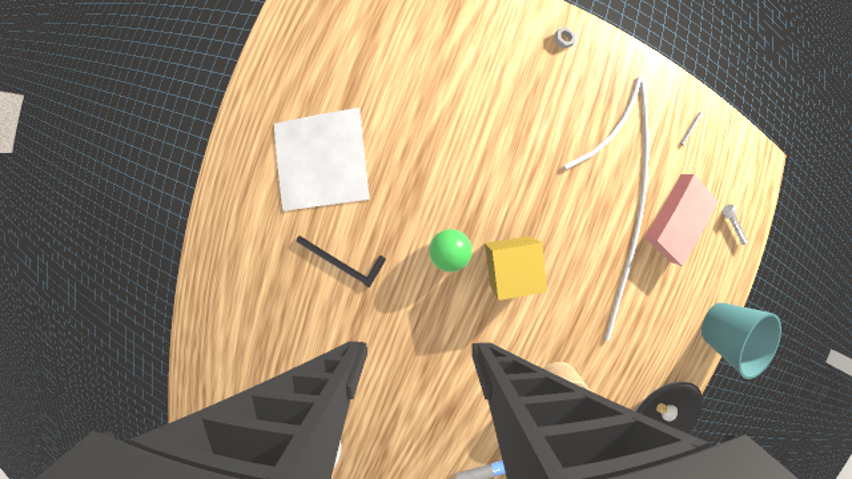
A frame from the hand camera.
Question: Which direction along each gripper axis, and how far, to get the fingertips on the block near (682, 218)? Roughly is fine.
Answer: 0.28m to the right / 0.03m up / 0.20m forward.

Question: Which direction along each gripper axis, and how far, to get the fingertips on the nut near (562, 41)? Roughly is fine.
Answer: 0.14m to the right / 0.21m up / 0.22m forward.

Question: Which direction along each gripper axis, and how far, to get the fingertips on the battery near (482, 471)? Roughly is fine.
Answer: 0.07m to the right / 0.28m down / 0.21m forward.

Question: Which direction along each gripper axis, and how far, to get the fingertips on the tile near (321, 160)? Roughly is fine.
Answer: 0.10m to the left / 0.09m up / 0.23m forward.

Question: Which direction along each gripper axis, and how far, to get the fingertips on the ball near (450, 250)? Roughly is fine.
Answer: 0.03m to the right / 0.00m up / 0.19m forward.

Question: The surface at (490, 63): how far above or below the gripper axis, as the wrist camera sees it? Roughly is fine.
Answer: 0.19m up.

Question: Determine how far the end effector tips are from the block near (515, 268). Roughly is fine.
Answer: About 0.20m.

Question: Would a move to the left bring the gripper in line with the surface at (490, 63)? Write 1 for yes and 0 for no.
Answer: 0

